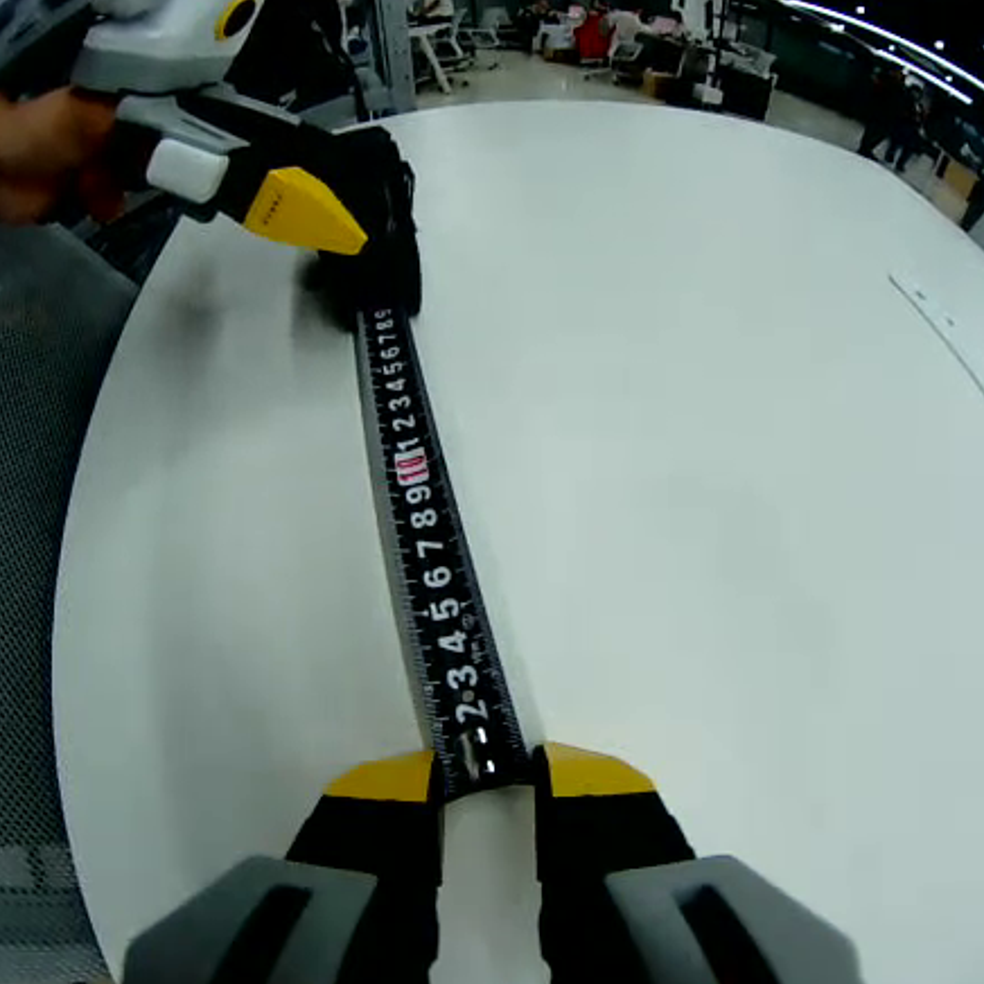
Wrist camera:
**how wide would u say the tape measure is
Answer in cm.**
About 2.4cm

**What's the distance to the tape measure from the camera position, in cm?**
About 12.0cm

